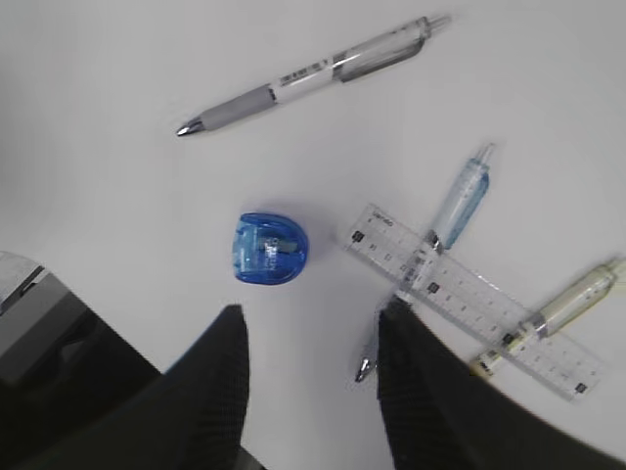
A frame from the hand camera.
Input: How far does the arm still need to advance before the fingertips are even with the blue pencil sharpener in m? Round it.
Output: 0.12 m
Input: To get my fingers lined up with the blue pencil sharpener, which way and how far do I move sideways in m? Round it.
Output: 0.02 m left
